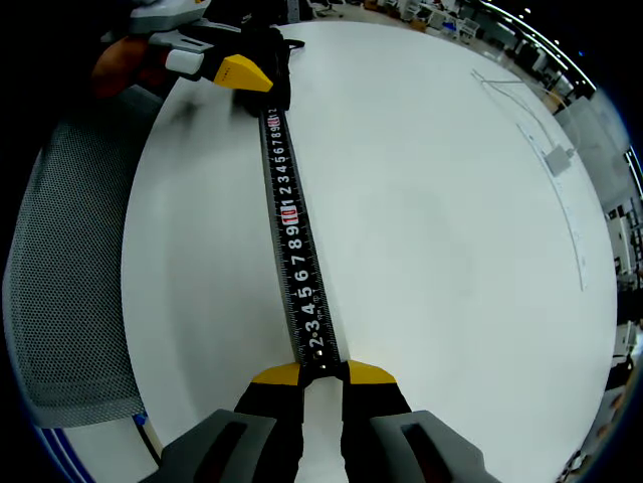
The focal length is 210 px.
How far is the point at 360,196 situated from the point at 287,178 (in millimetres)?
54

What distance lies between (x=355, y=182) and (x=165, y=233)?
0.534 ft

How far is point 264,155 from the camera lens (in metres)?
0.142

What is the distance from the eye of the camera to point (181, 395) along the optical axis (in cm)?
11.5

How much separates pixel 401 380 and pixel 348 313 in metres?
0.063

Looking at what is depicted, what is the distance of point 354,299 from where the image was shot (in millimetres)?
135

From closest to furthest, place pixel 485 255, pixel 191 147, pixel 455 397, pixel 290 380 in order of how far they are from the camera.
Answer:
pixel 290 380 < pixel 455 397 < pixel 485 255 < pixel 191 147

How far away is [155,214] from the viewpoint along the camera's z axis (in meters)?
0.147

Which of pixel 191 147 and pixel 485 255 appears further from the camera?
pixel 191 147

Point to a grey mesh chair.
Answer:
[70,292]

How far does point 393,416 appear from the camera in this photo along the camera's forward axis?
0.053 metres

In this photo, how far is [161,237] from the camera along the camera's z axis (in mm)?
142

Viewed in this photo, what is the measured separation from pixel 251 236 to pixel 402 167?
5.15 inches

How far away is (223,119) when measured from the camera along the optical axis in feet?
0.561

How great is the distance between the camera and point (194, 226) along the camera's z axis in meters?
0.145

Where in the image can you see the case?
(263, 62)

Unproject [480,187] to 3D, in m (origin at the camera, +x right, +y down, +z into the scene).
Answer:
(0.151, -0.067, 0.156)

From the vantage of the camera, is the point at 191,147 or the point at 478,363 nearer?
the point at 478,363

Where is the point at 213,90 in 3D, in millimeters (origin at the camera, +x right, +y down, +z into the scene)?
(-144, -216, 184)

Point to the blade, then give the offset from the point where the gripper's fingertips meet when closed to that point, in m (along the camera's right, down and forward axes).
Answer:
(296, 257), offset (-0.020, -0.062, -0.005)
